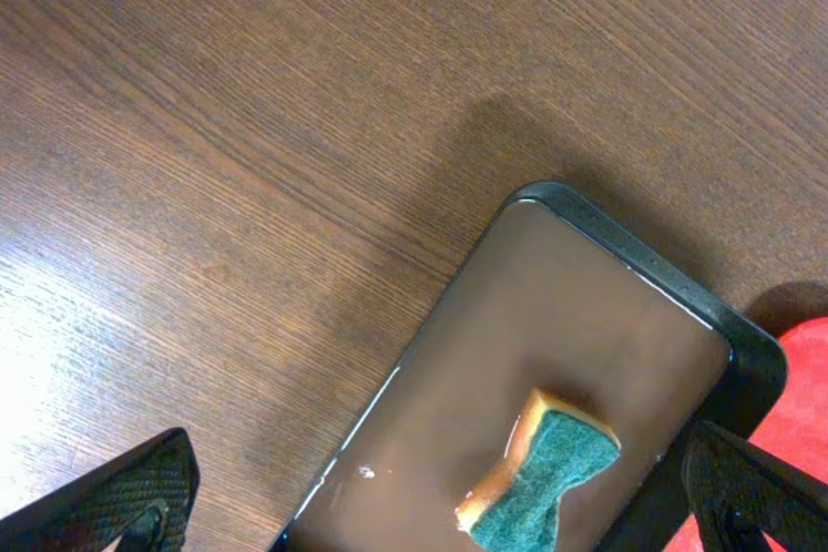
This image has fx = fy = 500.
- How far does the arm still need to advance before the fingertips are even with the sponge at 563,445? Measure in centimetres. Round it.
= 14
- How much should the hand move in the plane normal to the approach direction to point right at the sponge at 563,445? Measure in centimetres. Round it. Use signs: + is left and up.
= (-7, -13)
